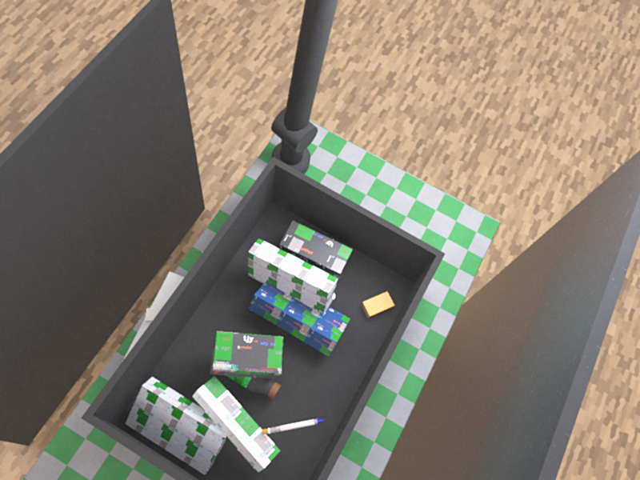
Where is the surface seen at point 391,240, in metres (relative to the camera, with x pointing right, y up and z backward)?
(0.147, -0.001, -1.184)

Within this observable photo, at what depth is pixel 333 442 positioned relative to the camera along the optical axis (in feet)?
3.448

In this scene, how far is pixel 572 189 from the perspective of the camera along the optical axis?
258.0 cm

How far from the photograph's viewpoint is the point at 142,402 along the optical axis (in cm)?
106.2

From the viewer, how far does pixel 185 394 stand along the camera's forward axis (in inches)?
44.94

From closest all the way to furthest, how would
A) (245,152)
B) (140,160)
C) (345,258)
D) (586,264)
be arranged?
1. (586,264)
2. (345,258)
3. (140,160)
4. (245,152)

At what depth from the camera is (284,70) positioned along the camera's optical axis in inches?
104.92

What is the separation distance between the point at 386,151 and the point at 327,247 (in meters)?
1.421

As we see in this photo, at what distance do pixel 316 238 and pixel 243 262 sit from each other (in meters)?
0.174

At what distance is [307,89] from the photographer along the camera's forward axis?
3.607 feet

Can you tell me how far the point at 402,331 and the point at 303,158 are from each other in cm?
49.5

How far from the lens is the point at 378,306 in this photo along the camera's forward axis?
1237 mm

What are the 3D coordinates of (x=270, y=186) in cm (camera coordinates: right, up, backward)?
(-10.6, 11.5, -124.3)

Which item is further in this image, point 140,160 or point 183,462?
point 140,160

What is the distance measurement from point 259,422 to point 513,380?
19.21 inches

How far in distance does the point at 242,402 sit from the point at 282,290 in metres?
0.237

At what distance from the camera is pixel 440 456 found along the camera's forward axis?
46.55 inches

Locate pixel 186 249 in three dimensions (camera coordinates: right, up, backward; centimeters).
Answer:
(-52.4, -3.6, -226.8)

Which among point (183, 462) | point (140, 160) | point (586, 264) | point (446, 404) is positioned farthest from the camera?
point (140, 160)

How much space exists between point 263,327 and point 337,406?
8.72 inches

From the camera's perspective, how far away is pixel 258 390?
1126 mm

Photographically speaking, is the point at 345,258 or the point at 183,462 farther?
the point at 345,258

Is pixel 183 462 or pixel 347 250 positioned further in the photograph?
pixel 347 250
